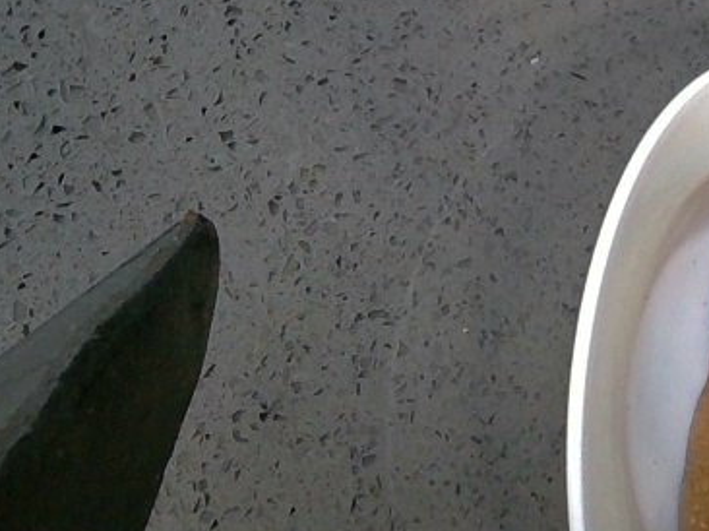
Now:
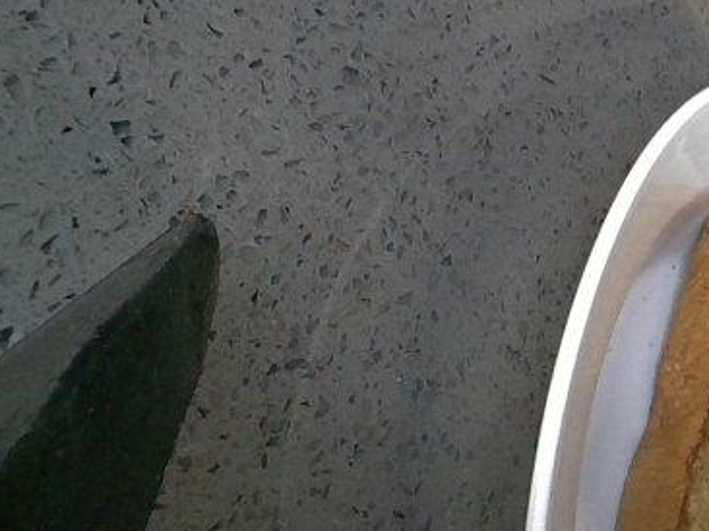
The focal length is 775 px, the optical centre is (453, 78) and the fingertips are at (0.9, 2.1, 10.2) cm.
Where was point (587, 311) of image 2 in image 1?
[604, 266]
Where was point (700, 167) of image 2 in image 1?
out of view
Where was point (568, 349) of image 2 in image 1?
[589, 302]
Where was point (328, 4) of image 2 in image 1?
[376, 31]
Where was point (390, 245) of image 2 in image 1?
[447, 219]
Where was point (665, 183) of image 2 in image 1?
[682, 152]
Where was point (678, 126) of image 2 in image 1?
[686, 101]
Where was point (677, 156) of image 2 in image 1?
[689, 127]
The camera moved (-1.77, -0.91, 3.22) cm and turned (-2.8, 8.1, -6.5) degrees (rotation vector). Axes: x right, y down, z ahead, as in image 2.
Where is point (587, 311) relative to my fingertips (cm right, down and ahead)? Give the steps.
In image 1: (604, 266)
Lens distortion: small
With the camera's turn undone = (604, 266) rotated by (2.8, -8.1, 6.5) degrees = (472, 233)
Parallax in x = 472 − 587 = -115 px
Pixels from centre = 472 − 453 = 19 px
Depth = (focal length × move right − pixels from centre × move ahead) / parallax = (775 × (-1.77) − 19 × 3.22) / (-115) = (-1371.75 − 61.18) / (-115) = -1432.93 / (-115) = 12.5 cm
Right of the camera = (x − centre x) × depth / focal length = (587 − 453) × 12.5 / 775 = 2.2 cm
Down from the camera = (y − centre y) × depth / focal length = (311 − 78) × 12.5 / 775 = 3.8 cm
Offset = (right, down, depth) − fingertips = (2.2, 3.8, 12.5) − (0.9, 2.1, 10.2) = (1.3, 1.7, 2.3) cm
Between the fingers? no
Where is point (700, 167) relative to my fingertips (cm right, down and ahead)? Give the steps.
In image 1: out of view, so can't triangulate
Estimated depth ≈ 18.1 cm
Right of the camera = (x − centre x) × depth / focal length = (700 − 453) × 18.1 / 775 = 5.8 cm
Down from the camera = (y − centre y) × depth / focal length = (167 − 78) × 18.1 / 775 = 2.1 cm
Offset = (right, down, depth) − fingertips = (5.8, 2.1, 18.1) − (0.9, 2.1, 10.2) = (4.9, 0.0, 7.9) cm
Between the fingers? no
